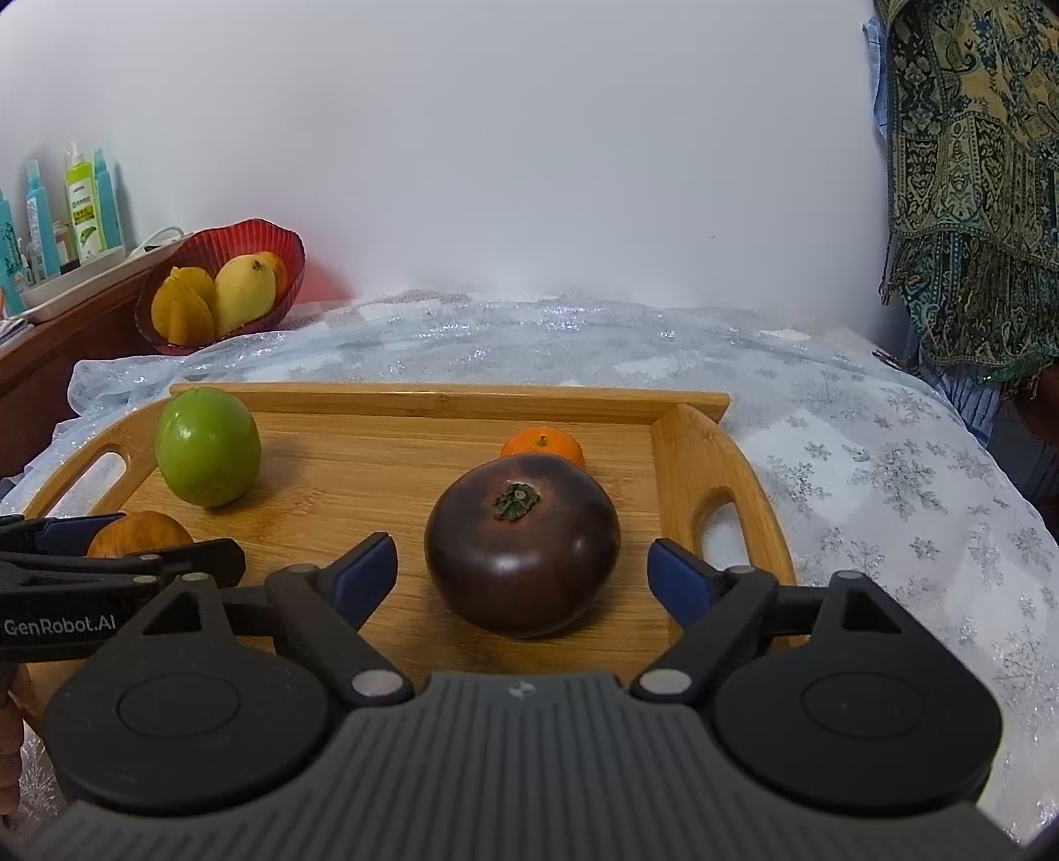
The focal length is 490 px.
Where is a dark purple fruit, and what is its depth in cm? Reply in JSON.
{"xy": [523, 539], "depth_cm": 14.5}
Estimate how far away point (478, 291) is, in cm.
60.4
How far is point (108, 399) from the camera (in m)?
0.349
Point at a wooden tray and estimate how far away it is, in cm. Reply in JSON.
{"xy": [355, 461], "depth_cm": 25.0}
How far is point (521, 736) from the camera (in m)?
0.048
